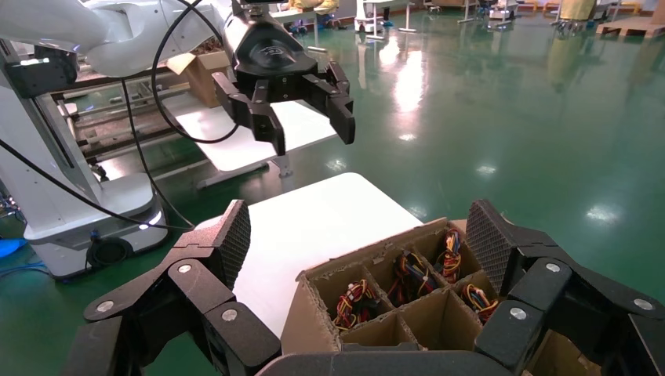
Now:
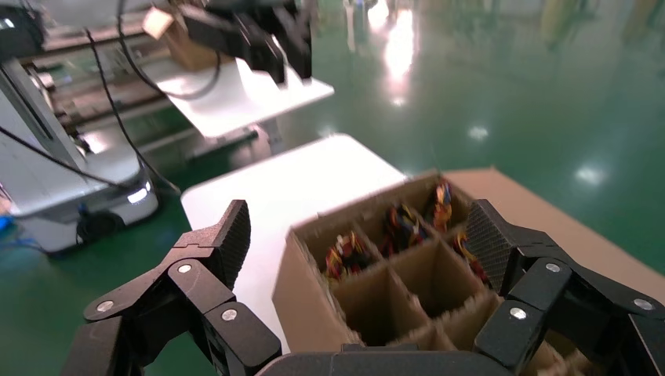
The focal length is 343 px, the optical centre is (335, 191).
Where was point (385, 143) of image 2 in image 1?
[393, 179]
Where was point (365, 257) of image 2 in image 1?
[375, 302]
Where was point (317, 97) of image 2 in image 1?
[329, 134]
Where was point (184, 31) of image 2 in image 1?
[205, 69]
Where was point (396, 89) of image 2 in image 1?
[405, 126]
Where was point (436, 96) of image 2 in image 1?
[444, 134]
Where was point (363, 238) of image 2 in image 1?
[373, 284]
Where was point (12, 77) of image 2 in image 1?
[41, 106]
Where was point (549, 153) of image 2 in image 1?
[558, 194]
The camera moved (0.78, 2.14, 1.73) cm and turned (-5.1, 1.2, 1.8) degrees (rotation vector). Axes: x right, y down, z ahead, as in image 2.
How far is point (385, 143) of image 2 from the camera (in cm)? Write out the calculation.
In image 1: (393, 179)
Lens distortion: small
With the camera's turn undone = (393, 179) rotated by (5.1, -1.2, -1.8) degrees = (385, 147)
Shift in y = 147 - 143 = 4 px, too small to triangulate
Depth by eye ~ 238.4 cm
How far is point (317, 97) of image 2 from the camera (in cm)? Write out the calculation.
In image 1: (329, 134)
Lens distortion: small
With the camera's turn undone = (329, 134) rotated by (5.1, -1.2, -1.8) degrees = (319, 102)
Shift in y = 102 - 97 = 5 px, too small to triangulate
Depth by eye ~ 145.8 cm
